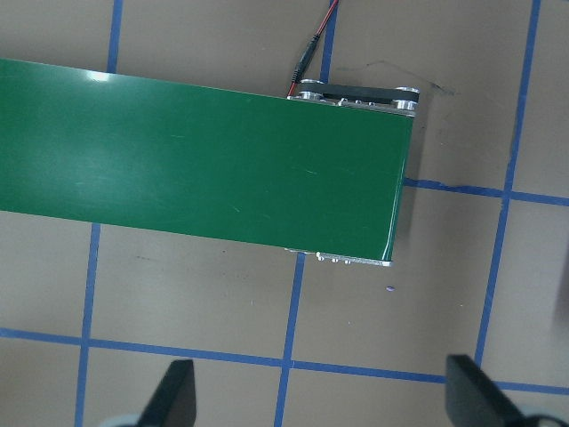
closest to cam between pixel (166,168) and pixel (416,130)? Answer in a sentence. Pixel (166,168) is nearer the lens.
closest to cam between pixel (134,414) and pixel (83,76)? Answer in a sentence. Pixel (83,76) is nearer the lens.
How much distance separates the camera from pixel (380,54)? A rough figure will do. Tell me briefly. About 48 cm.
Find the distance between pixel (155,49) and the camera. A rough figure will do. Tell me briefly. About 47 cm from the camera.
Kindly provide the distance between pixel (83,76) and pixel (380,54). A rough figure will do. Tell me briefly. About 32 cm apart.
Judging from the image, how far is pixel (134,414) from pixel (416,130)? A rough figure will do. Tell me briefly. 49 cm
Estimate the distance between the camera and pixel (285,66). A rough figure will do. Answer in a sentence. It's 47 cm away.
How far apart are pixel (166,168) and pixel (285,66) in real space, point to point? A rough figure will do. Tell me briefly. Around 18 cm, point to point.
